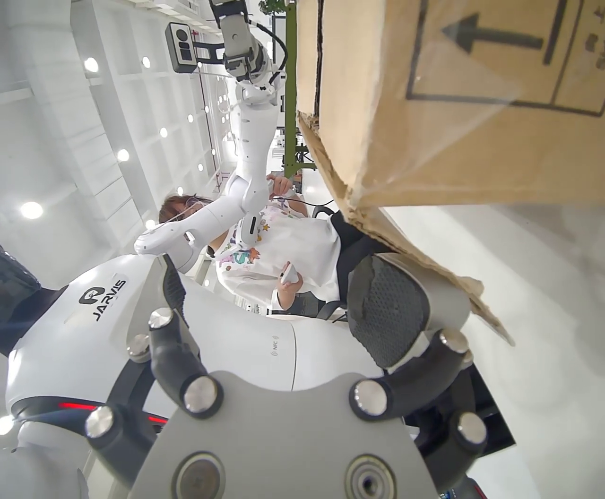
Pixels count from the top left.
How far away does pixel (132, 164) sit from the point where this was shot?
4.77 m

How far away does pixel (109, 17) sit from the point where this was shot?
3.74 m

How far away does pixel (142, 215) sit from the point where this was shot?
5.27 m

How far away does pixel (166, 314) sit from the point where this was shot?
0.08 m

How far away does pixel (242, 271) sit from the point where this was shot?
0.88 m

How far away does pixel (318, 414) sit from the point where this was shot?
0.05 m

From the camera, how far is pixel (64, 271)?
3.71 m

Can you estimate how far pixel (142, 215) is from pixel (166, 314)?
6.30 m

